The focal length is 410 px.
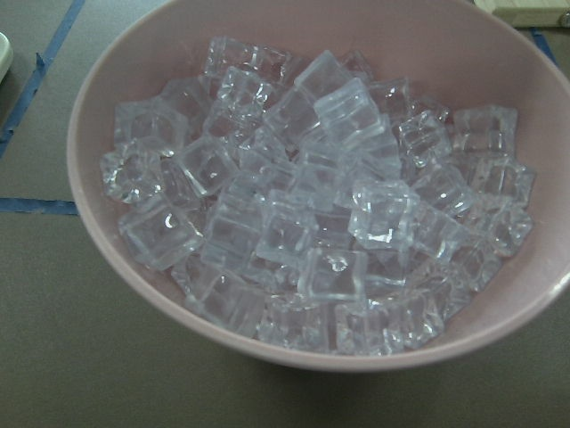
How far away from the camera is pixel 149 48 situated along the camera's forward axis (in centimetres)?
19.8

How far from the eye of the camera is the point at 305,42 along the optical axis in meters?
0.238

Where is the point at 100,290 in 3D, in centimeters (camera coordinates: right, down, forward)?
(-9.9, 3.9, 22.2)

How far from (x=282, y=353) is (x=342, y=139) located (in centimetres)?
11.6

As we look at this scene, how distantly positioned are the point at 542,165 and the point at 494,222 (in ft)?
0.117

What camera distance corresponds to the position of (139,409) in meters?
0.192

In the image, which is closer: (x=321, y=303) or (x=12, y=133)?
(x=321, y=303)

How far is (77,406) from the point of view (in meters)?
0.192

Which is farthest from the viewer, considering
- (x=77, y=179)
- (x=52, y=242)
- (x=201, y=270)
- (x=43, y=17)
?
(x=43, y=17)

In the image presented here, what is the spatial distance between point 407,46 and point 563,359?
18.2cm

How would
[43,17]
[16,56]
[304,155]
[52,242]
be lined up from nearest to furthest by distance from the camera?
[304,155], [52,242], [16,56], [43,17]

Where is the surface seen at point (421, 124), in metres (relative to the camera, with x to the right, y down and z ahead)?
(0.070, -0.048, 0.214)

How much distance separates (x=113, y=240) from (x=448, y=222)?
0.134 m

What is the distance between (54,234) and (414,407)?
214mm

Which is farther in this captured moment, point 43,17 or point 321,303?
point 43,17

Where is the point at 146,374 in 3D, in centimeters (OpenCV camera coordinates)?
(-6.7, 7.6, 20.0)

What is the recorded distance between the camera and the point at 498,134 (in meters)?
0.202

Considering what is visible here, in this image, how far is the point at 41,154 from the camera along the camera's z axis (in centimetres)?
27.0

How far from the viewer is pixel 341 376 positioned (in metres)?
0.202

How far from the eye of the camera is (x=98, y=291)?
221 mm

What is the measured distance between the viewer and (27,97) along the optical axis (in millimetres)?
297

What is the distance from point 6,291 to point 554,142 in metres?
0.278

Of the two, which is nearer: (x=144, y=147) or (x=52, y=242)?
(x=144, y=147)
